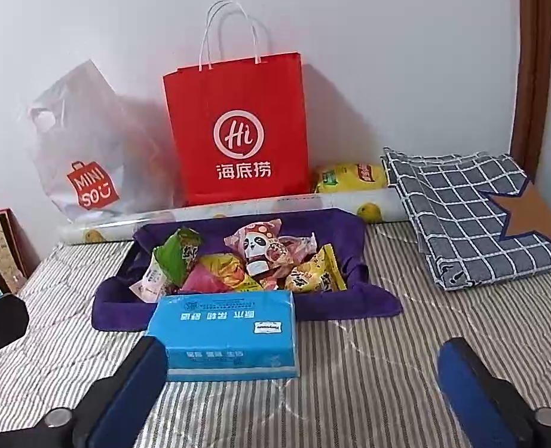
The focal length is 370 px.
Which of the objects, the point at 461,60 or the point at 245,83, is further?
the point at 461,60

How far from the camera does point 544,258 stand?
1.392 ft

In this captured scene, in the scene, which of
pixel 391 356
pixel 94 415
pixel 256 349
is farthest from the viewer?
pixel 391 356

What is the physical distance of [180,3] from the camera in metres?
0.57

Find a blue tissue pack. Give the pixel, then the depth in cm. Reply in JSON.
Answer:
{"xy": [227, 334], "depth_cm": 34.3}

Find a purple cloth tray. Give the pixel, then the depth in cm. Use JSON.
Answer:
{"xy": [357, 243], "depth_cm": 52.3}

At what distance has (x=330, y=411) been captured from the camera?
31.5 centimetres

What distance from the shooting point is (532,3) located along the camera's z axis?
479 mm

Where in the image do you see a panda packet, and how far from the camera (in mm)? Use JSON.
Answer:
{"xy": [259, 246], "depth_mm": 451}

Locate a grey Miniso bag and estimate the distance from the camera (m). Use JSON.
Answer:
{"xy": [88, 148], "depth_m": 0.562}

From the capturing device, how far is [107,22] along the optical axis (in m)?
0.58

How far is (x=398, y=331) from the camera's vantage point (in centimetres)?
39.4

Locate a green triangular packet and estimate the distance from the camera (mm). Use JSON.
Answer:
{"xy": [177, 258], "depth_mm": 430}

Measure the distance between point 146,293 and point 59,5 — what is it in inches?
23.96

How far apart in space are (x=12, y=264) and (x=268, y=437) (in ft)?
2.96

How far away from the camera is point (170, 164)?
0.70m

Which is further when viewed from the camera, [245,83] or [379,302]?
[245,83]

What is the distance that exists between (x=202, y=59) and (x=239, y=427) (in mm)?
595

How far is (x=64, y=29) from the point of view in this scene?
0.58 metres

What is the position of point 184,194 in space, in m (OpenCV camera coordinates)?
(-0.180, -0.059, 0.716)

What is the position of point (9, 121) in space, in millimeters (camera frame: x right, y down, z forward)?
(-636, -248, 682)

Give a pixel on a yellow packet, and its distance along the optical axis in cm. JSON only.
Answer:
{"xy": [351, 177], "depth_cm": 66.8}

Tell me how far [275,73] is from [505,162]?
0.45m
